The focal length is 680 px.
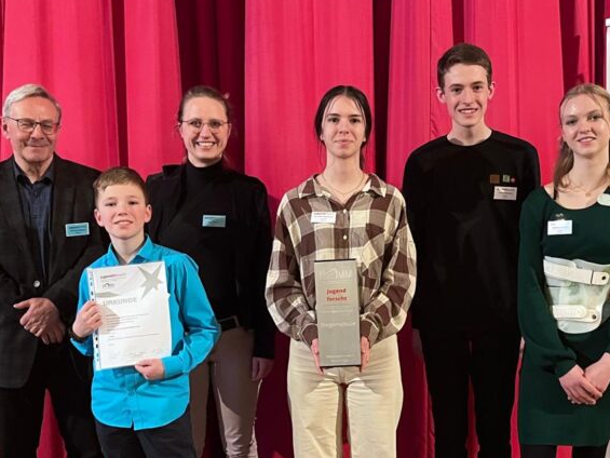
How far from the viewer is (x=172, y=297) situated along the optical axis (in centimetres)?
186

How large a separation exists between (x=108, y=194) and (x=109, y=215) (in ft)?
0.18

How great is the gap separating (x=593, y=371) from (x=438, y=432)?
0.54 m

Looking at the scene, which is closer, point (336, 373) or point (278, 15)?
point (336, 373)

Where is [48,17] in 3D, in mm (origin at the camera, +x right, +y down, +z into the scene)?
(-981, -802, 2718)

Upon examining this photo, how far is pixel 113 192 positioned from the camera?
1.87 metres

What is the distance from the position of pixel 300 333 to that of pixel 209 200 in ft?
1.96

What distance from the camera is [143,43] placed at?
106 inches

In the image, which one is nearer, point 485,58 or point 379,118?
point 485,58

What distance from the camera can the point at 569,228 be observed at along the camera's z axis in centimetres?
187

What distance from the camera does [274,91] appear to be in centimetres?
264

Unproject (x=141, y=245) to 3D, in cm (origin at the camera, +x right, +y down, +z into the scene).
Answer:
(-45, 5, 191)

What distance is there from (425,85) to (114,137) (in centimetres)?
122

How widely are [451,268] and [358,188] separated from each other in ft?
1.34

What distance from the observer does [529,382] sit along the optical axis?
1913 millimetres

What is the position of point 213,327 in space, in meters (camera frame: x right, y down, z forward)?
(-0.26, 0.28, 1.90)

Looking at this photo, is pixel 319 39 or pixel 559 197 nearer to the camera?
pixel 559 197

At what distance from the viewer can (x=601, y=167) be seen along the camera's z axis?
1931 mm

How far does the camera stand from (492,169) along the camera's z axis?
2.08 metres

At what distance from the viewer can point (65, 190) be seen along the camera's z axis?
2.25 m

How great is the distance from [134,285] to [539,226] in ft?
3.73
